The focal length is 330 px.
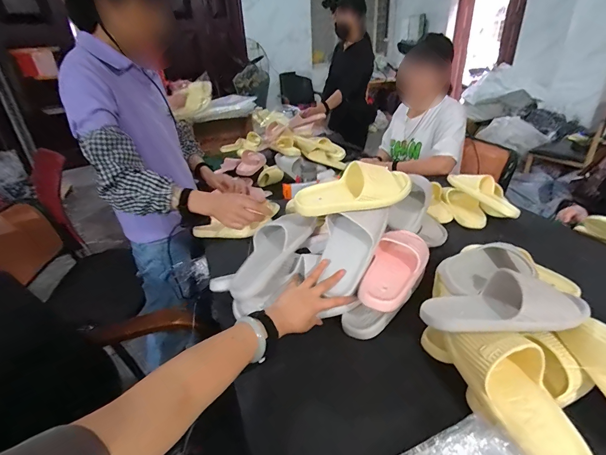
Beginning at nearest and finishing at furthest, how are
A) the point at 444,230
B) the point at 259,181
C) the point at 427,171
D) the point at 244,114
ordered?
the point at 444,230 < the point at 427,171 < the point at 259,181 < the point at 244,114

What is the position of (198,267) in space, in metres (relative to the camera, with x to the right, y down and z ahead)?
(-0.277, 0.106, 0.873)

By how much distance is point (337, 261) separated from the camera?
26.07 inches

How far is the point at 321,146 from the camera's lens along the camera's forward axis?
1721 mm

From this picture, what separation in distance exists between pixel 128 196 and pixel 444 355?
2.385 ft

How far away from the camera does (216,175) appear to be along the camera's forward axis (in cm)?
111.4

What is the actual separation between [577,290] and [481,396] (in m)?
0.397

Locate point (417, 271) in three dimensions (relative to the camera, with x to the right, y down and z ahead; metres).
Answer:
(0.226, 0.086, 0.646)

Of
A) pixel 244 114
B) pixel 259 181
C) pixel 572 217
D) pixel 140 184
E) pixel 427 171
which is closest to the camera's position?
pixel 140 184

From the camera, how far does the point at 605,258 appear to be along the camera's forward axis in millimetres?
809

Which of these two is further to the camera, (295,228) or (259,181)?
(259,181)

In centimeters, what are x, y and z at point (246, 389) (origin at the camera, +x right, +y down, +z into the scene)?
(-9.8, 28.0, 56.9)

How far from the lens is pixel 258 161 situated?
1.530 metres

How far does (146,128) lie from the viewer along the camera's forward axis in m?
0.828

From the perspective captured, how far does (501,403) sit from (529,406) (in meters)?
0.036

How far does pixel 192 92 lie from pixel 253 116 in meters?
0.620

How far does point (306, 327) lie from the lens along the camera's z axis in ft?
1.958

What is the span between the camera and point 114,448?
274mm

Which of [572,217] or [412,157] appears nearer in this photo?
[572,217]

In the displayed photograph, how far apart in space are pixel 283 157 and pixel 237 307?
41.37 inches

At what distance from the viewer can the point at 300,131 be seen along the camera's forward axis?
6.225 ft

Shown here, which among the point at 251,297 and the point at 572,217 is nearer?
the point at 251,297

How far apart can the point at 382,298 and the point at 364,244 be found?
0.117 metres
